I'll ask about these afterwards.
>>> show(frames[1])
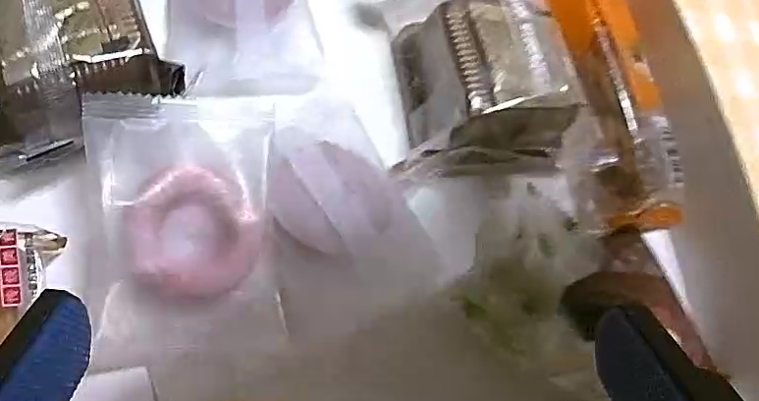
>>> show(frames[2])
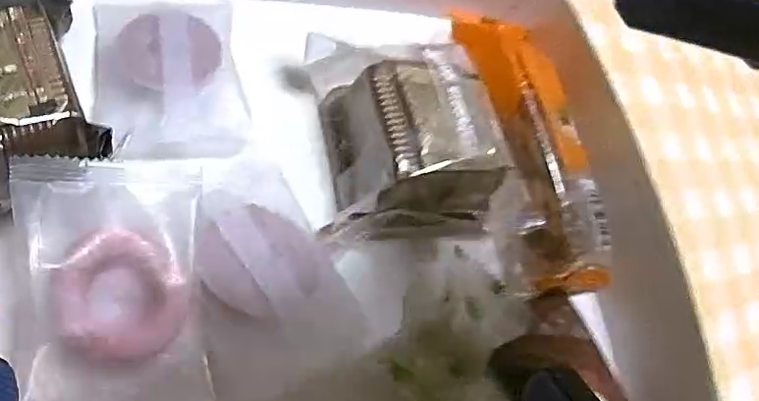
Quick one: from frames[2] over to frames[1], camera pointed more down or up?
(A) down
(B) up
(A) down
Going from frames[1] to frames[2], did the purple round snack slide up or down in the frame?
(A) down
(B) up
(A) down
